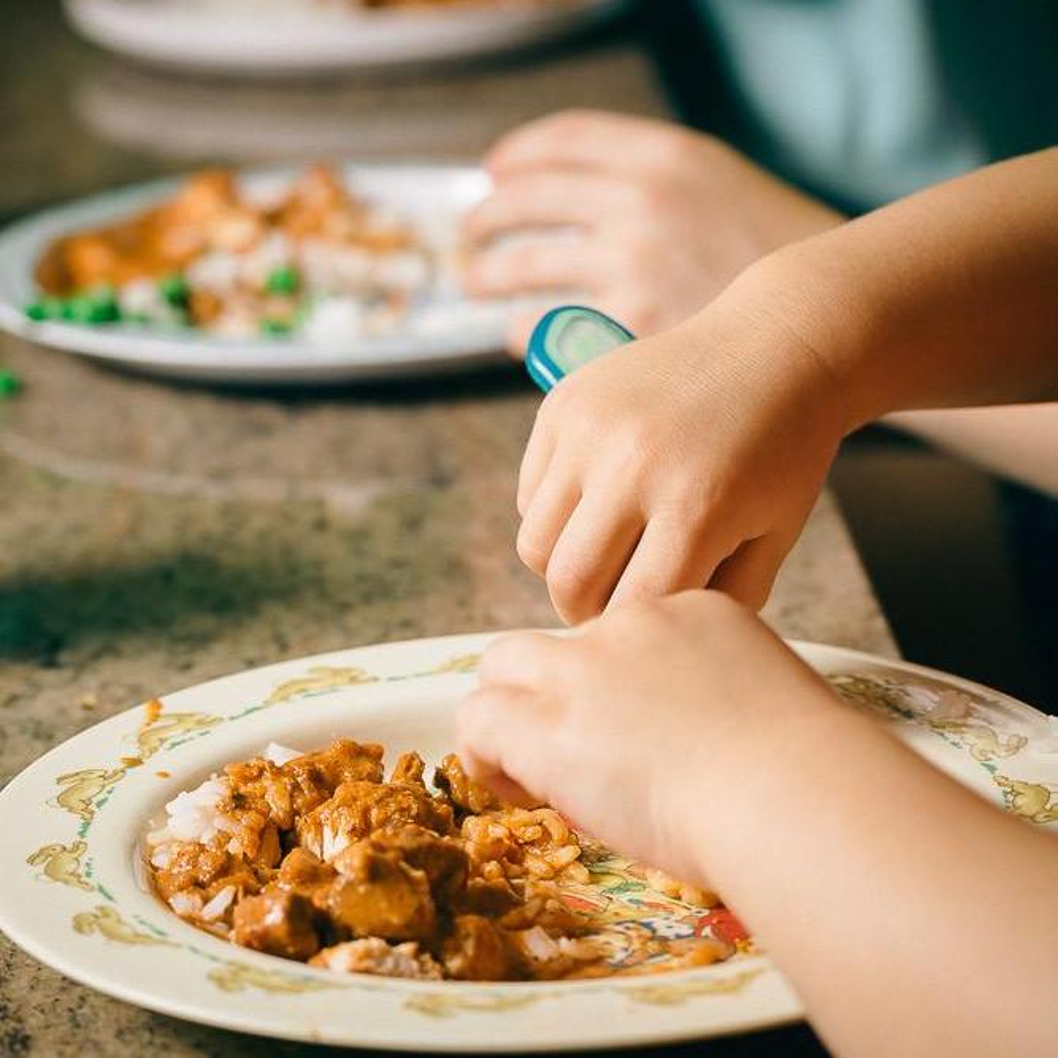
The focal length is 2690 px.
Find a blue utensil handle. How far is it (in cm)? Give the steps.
Position in the image: (570, 343)
Edges: (525, 365), (616, 321)
Span in pixels = √((616 - 525)² + (365 - 321)²) = 101 px
Physical span ≈ 2.0 cm
Depth = focal length × physical span / span in pixels = 2690 × 2.0 / 101 = 53.3 cm
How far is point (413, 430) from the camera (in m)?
0.703
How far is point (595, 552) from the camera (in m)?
0.495
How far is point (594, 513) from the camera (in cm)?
49.5
